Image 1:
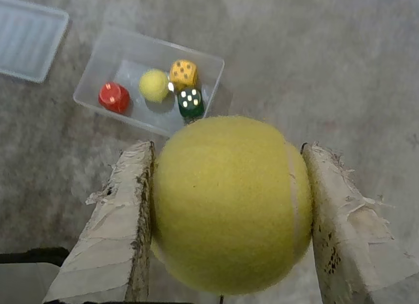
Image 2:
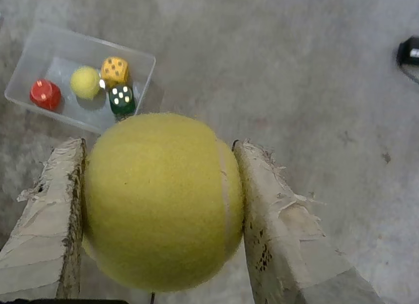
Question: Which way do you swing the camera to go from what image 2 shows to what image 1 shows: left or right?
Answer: left

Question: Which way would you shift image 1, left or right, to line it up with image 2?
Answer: left

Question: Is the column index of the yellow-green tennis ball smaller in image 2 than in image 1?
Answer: yes

